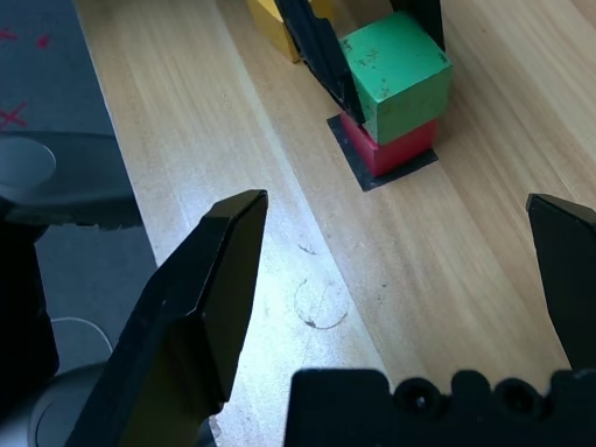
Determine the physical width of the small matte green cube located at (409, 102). The small matte green cube located at (409, 102) is roughly 43 millimeters across.
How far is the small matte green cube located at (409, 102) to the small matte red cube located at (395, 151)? Taking depth into account, the small matte green cube located at (409, 102) and the small matte red cube located at (395, 151) are 44 millimeters apart.
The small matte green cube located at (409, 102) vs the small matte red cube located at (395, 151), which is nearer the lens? The small matte green cube located at (409, 102) and the small matte red cube located at (395, 151) differ in depth, and the closer of them is the small matte green cube.
